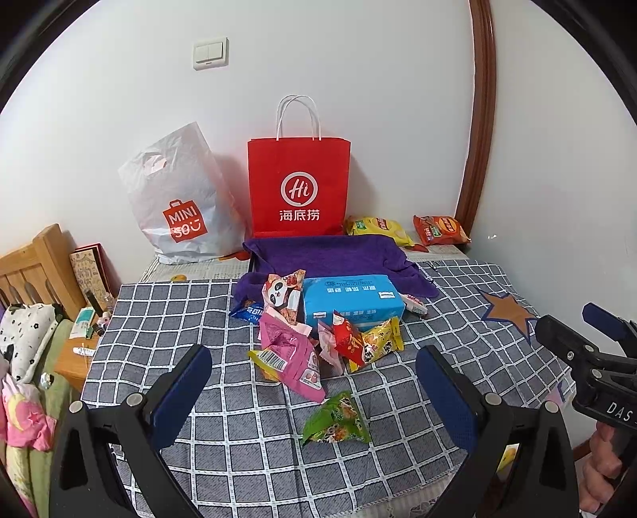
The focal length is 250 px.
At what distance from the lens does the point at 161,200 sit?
44.1 cm

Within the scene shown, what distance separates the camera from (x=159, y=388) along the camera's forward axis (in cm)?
6.8

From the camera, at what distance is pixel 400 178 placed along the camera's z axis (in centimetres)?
66.1

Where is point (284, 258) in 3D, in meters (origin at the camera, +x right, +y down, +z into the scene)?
(-0.072, -0.044, 0.564)

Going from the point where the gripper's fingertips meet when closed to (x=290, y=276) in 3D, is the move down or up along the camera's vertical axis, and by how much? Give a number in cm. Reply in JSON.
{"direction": "up", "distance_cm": 3.7}

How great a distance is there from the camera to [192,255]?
0.540 metres

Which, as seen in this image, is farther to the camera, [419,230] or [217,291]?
[419,230]

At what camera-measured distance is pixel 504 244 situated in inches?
23.10

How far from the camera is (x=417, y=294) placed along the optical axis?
0.462m

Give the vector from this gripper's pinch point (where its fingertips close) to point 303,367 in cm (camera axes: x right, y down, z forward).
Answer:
(-1.4, 7.1, 14.3)

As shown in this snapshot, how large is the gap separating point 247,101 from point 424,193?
1.926ft

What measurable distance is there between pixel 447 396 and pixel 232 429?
0.835ft

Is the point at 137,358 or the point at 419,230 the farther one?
the point at 419,230

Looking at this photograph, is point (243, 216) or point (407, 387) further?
point (243, 216)

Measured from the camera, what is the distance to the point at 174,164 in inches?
15.26

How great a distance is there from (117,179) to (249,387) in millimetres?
685

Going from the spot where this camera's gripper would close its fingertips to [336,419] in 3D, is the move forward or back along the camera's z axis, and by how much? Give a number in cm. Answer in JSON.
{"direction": "forward", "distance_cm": 8.2}

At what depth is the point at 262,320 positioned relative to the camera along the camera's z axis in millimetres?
326

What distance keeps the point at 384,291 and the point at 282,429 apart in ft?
0.827

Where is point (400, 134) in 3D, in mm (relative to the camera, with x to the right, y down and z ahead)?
(241, -403, 577)

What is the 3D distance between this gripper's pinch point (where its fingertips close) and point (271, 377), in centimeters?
16.9

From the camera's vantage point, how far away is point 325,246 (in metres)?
0.601

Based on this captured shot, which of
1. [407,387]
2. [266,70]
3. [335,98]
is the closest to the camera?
[407,387]

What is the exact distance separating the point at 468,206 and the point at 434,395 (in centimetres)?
83.9

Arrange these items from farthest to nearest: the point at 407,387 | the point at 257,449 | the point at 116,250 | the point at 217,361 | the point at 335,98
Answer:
the point at 116,250, the point at 335,98, the point at 217,361, the point at 407,387, the point at 257,449

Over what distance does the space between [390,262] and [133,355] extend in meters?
0.547

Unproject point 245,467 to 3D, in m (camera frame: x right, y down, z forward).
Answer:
(-0.076, 0.207, 0.199)
